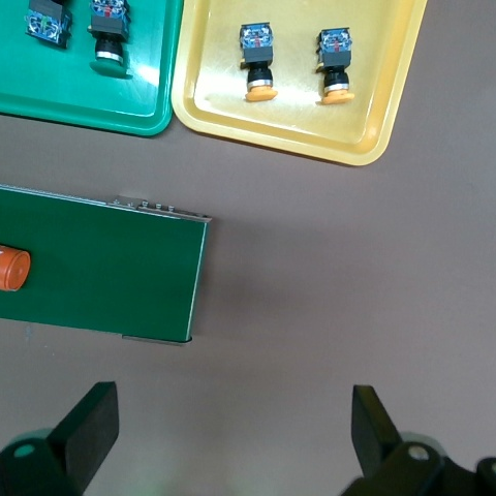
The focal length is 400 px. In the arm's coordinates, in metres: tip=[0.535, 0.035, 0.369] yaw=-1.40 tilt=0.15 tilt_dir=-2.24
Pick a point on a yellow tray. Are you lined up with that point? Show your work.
Yellow tray: at (348, 133)
Going straight down, the gripper lands at: (226, 232)
Gap right in the picture ≈ 0.160 m
Gap up in the picture ≈ 0.125 m
Picture right, in the arm's axes = (cos(yaw), sin(yaw)) = (cos(-1.40), sin(-1.40)) = (0.170, -0.985)
Picture up, in the arm's axes = (-sin(yaw), cos(yaw)) = (0.985, 0.170)
Move = gap right * picture right + gap up * picture up = 0.160 * (0.170, -0.985) + 0.125 * (0.985, 0.170) = (0.150, -0.136) m
Target = tip + move = (0.535, 0.035) + (0.150, -0.136) = (0.685, -0.101) m
Length of the move = sqrt(0.150^2 + (-0.136)^2) = 0.202 m
Lined up (within 0.02 m)? 0.202 >= 0.02, so no
